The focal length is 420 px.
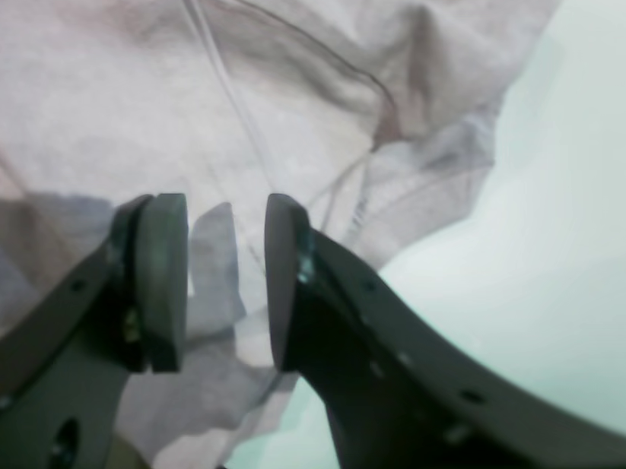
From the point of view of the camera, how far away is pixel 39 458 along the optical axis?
5.5 centimetres

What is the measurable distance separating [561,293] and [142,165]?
228 millimetres

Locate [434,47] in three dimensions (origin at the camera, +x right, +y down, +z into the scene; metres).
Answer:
(0.045, -0.071, 0.170)

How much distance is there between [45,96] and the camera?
0.465 feet

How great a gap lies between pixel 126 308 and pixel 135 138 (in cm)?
9.6

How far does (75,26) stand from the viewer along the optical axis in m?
0.140

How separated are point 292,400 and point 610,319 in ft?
0.637

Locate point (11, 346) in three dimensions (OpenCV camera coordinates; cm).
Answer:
(-4.8, 1.8, 5.9)

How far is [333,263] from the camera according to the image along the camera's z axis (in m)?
0.086

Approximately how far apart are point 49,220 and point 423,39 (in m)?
0.157

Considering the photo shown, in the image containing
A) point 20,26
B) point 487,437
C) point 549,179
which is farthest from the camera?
point 549,179

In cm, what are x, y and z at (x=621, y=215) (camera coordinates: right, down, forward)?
(16.0, -0.9, 24.7)

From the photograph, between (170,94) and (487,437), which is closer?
(487,437)

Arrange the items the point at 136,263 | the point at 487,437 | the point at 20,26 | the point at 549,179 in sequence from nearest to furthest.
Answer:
the point at 487,437
the point at 136,263
the point at 20,26
the point at 549,179

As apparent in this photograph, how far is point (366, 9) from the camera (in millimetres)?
161

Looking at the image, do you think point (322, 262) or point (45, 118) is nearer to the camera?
point (322, 262)

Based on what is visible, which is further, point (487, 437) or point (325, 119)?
point (325, 119)

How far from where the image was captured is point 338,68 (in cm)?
17.0

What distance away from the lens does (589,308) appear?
26.0 centimetres

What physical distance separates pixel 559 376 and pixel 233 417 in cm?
20.0

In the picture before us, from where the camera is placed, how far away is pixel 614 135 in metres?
0.229

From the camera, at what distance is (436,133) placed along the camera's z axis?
189 mm

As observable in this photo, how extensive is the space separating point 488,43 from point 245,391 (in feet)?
0.562
